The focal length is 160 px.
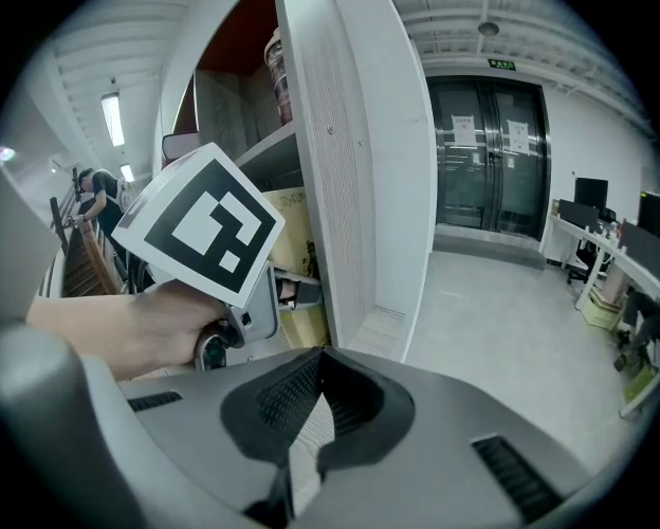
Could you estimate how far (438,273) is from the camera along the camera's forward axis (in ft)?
5.763

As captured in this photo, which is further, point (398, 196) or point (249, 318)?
point (398, 196)

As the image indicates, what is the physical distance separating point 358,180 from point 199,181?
0.522ft

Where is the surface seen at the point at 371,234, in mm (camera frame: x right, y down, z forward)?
(63, -45, 233)

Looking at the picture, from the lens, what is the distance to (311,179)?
118 mm

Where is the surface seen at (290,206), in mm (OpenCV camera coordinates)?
(-37, -54, 143)

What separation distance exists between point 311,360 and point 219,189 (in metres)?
0.112

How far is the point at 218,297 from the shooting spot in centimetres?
8.8

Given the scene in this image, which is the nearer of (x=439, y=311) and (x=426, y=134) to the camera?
(x=426, y=134)

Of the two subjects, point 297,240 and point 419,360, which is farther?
point 419,360

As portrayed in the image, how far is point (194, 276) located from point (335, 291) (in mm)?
129

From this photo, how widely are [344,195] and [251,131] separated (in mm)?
315

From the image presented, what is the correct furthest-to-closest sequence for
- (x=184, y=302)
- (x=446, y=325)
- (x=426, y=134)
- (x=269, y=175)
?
(x=446, y=325)
(x=269, y=175)
(x=426, y=134)
(x=184, y=302)

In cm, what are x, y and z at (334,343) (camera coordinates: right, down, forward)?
(0.7, 10.7, 20.4)

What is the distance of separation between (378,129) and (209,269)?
258 mm

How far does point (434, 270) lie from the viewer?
1.830 m

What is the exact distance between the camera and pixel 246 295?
0.101 m

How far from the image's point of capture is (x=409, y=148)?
177 mm

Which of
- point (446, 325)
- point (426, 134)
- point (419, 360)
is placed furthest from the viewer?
point (446, 325)

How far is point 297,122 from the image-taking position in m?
0.100

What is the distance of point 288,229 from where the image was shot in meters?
0.149

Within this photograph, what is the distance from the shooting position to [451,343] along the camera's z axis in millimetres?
932

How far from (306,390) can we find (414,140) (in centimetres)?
28.0
